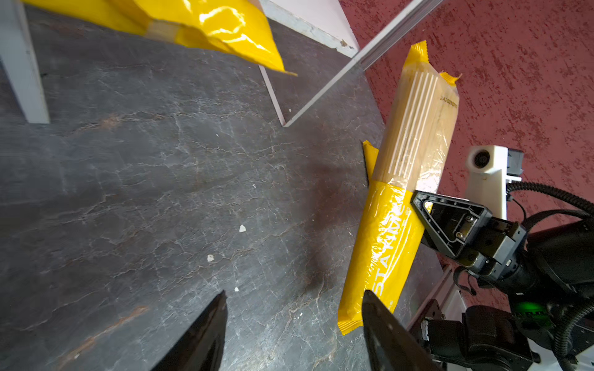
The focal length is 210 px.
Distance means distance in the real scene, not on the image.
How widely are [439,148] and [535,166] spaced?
0.509 meters

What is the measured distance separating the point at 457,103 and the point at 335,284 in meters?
0.277

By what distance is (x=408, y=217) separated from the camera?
236 millimetres

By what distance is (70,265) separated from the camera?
0.519ft

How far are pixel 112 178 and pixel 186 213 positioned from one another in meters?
0.070

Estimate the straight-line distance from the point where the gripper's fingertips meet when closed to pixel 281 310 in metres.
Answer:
0.185

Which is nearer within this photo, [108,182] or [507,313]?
[108,182]

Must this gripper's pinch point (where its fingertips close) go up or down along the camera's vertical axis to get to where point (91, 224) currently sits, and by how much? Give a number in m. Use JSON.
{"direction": "up", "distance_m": 0.019}

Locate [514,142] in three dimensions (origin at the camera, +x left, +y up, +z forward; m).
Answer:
(-0.567, 0.102, 0.539)

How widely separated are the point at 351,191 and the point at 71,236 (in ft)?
1.338

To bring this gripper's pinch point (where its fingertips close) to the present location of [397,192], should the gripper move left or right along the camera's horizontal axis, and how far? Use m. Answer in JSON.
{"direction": "right", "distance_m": 0.115}

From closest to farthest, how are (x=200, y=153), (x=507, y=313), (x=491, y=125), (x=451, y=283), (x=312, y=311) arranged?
(x=200, y=153), (x=312, y=311), (x=507, y=313), (x=491, y=125), (x=451, y=283)

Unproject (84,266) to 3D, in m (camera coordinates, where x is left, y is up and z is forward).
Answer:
(0.164, -0.060, 0.162)

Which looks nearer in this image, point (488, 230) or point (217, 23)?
point (217, 23)

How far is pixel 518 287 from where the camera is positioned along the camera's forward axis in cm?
25.5

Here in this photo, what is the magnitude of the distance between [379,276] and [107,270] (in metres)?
0.254

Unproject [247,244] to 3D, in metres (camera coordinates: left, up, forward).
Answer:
(0.058, -0.069, 0.254)

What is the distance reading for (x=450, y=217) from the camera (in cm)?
25.3

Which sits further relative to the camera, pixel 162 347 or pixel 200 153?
pixel 200 153

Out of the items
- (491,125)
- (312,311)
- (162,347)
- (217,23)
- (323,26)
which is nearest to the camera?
(217,23)

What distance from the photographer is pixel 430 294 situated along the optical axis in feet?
1.660

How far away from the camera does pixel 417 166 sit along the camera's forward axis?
234mm

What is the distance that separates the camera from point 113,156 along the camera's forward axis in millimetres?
198

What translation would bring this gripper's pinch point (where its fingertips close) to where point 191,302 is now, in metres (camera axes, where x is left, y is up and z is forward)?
(0.098, -0.054, 0.105)

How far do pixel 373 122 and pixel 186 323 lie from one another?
25.72 inches

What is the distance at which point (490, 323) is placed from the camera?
33.9 cm

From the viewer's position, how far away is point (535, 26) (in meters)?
0.503
